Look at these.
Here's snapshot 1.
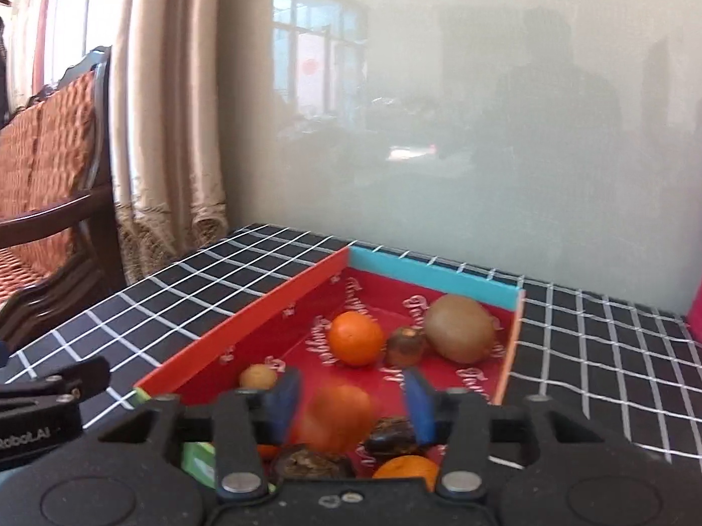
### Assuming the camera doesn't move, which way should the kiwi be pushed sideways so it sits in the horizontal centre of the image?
left

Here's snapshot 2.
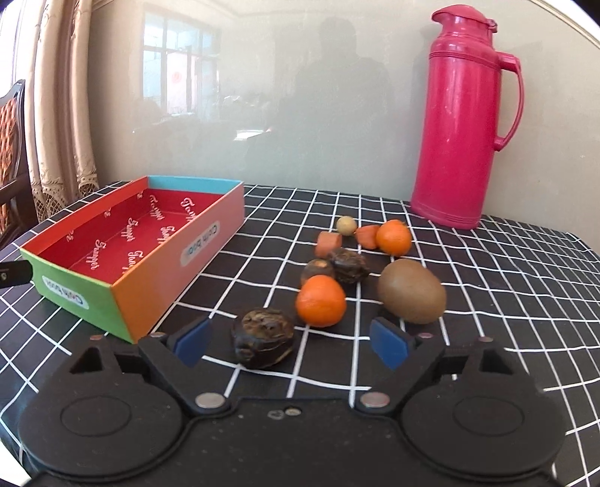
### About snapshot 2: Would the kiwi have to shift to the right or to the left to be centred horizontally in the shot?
left

